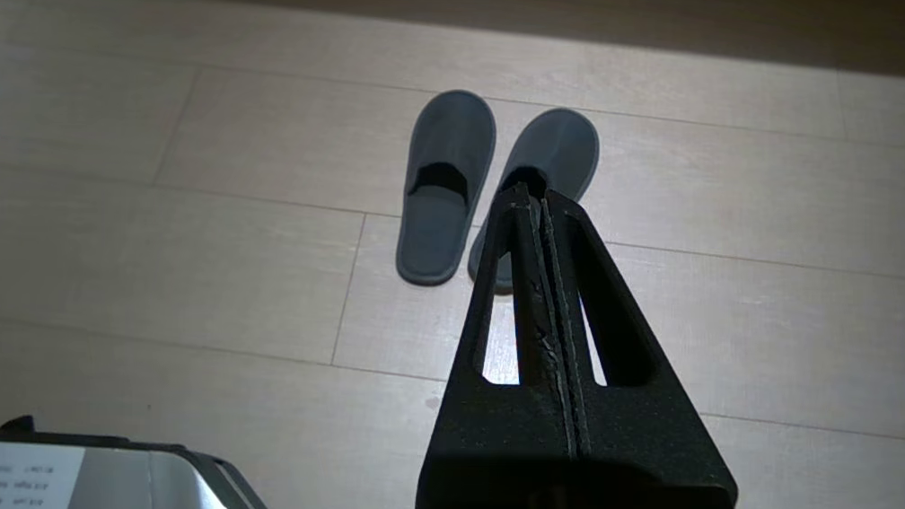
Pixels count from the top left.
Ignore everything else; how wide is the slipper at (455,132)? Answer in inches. Around 3.8in across.
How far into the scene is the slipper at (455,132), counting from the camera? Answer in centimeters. About 73.6cm.
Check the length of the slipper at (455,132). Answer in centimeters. 26.8cm or so.
